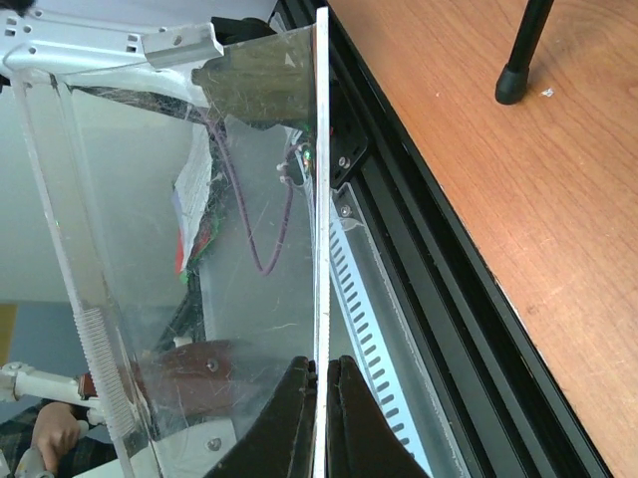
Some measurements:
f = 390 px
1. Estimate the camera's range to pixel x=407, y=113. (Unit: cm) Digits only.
35.7
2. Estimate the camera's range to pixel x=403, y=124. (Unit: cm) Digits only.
36.3
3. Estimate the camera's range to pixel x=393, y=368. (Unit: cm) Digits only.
32.9
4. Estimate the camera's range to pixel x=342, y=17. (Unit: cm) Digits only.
46.9
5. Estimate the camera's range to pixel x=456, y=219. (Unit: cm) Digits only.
30.0
